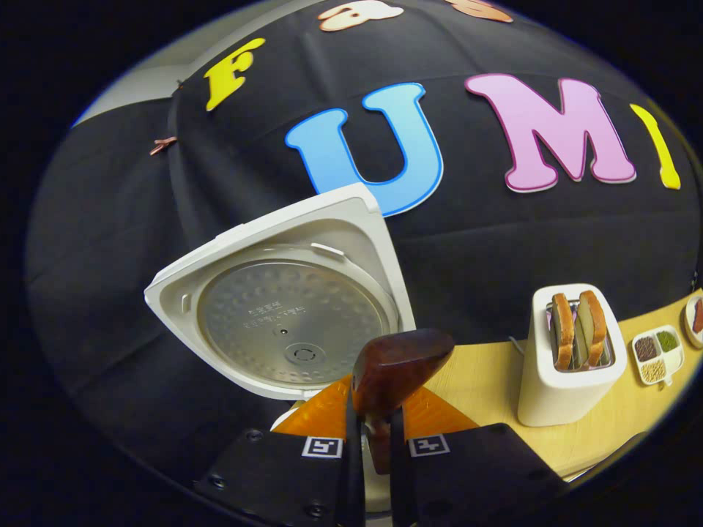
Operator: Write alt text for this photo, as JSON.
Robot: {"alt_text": "Wrist camera view of a gripper holding a reddish-brown object near an open white appliance, with a toaster on a wooden table and colorful letters on a black cloth"}
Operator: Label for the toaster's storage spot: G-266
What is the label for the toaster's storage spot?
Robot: The toaster's storage spot is labeled G-266.
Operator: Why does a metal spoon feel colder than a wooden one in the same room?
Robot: Metal conducts heat away from your hand faster than wood does.
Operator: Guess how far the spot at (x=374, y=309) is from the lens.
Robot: roughly 189 mm
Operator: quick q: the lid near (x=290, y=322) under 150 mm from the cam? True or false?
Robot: false
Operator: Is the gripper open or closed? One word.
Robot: Closed
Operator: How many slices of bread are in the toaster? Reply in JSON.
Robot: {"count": 2}
